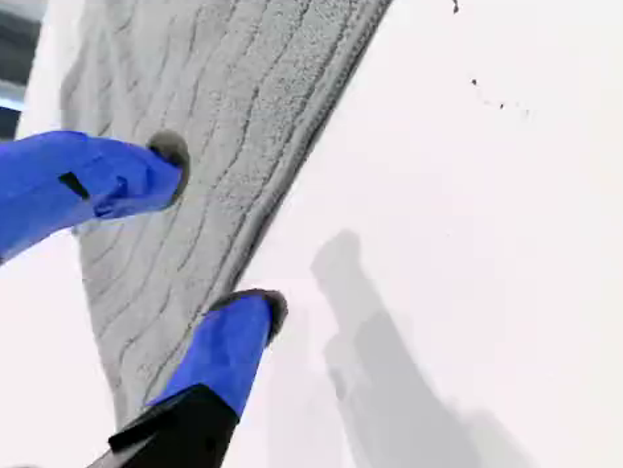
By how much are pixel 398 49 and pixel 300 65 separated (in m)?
0.04

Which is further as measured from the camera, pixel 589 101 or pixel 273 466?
pixel 273 466

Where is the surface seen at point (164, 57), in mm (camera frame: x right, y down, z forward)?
(-61, -74, 251)

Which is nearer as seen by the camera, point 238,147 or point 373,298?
point 373,298

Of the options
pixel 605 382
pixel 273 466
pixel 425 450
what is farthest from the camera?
pixel 273 466

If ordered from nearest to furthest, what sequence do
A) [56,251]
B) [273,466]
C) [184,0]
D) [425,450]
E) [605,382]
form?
[605,382], [425,450], [273,466], [184,0], [56,251]

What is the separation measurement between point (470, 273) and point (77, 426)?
230 millimetres

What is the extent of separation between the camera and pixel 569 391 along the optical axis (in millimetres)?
92

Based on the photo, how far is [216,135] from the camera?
203 millimetres

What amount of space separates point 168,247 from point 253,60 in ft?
0.26

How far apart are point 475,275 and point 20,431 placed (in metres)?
0.34

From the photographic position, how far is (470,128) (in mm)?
114

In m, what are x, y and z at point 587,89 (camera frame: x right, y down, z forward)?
(0.044, -0.023, 0.096)

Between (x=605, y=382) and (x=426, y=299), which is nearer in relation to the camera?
(x=605, y=382)

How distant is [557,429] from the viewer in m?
0.09

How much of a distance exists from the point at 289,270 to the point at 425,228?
50 mm

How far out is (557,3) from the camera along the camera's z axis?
10.2cm

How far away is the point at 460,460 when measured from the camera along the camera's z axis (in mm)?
106

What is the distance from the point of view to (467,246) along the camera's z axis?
11.1 cm

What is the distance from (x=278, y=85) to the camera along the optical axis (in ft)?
0.57

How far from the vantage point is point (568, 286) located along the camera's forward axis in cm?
9.4

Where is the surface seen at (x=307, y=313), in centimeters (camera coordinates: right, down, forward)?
(-0.1, 2.0, 15.0)
